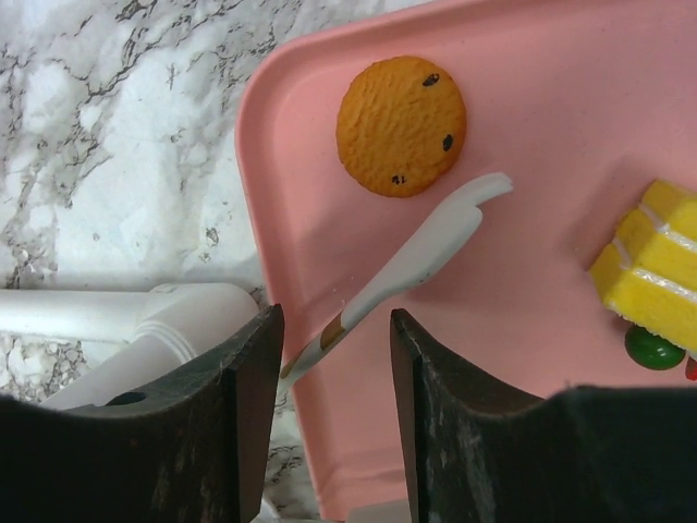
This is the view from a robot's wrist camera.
Side to side, the width of the cookie at pixel 402,126 is about 4 cm.
Looking through the camera, the cookie at pixel 402,126 is about 13 cm away.
